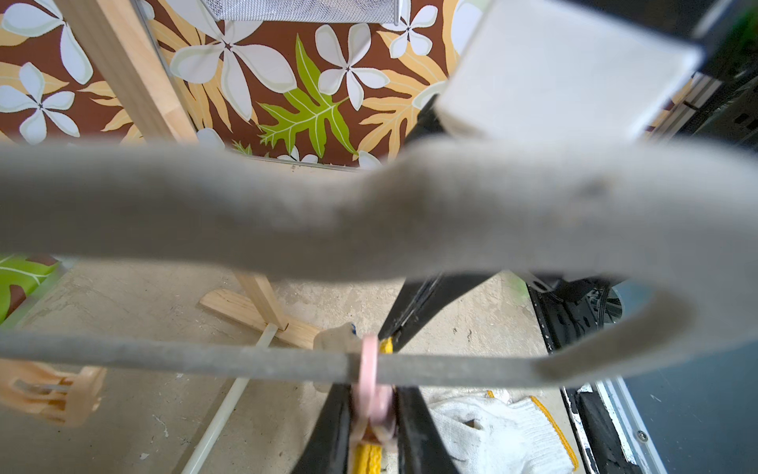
Does the pink clip appear to the left or to the right of the pale wooden drying rack at pixel (x=106, y=23) in the frame?
[A] right
[B] left
A
The pink clip doesn't move, so does the pale wooden drying rack at pixel (x=106, y=23) have to travel farther from the camera or closer to the camera to get to it?
[A] closer
[B] farther
A
Vertical direction only, in the image: which way is the pink clip from the pale wooden drying rack at pixel (x=106, y=23), up or down?
[A] down
[B] up
A
